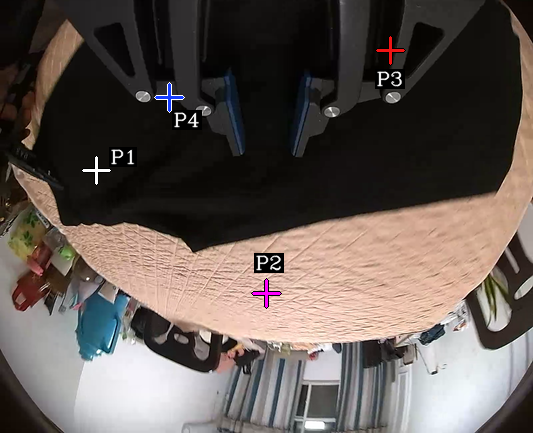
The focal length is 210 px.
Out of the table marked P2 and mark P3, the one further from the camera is the table marked P2.
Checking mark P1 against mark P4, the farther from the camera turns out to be mark P1.
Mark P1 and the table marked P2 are 11.2 inches apart.
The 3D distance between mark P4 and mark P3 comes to 3.5 inches.
